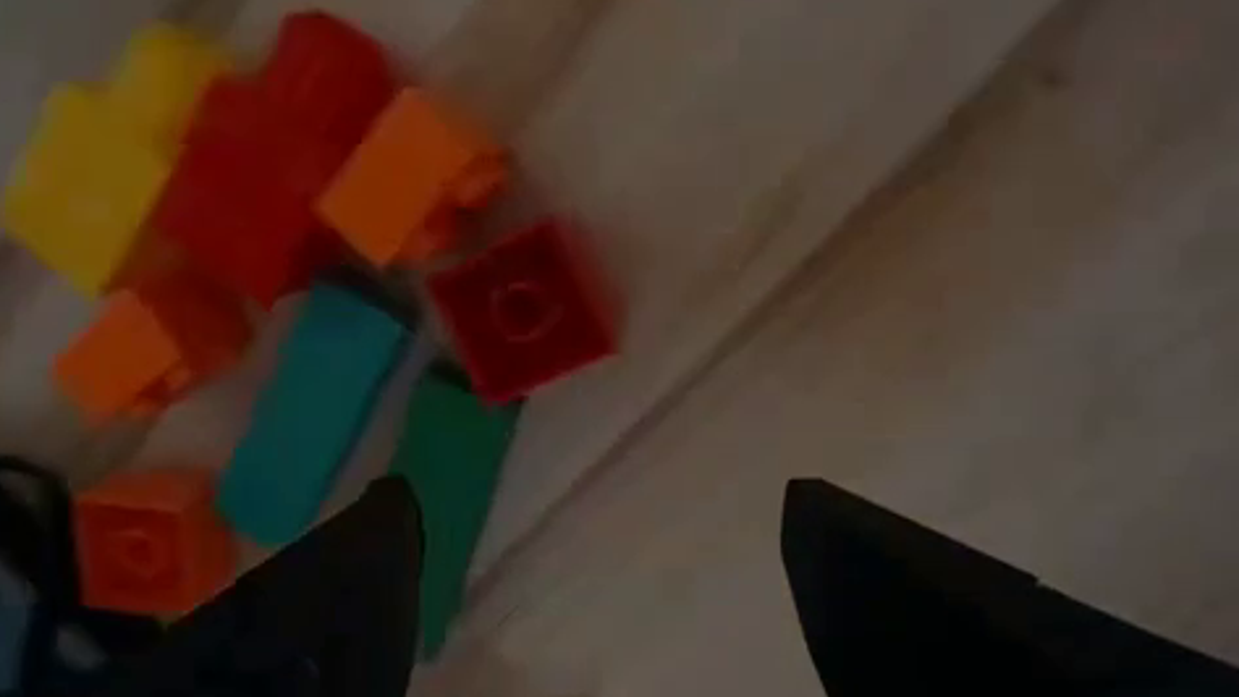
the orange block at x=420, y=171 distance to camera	6.7in
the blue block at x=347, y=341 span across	1.0in
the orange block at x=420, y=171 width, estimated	1.4in
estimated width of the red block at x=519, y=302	1.3in
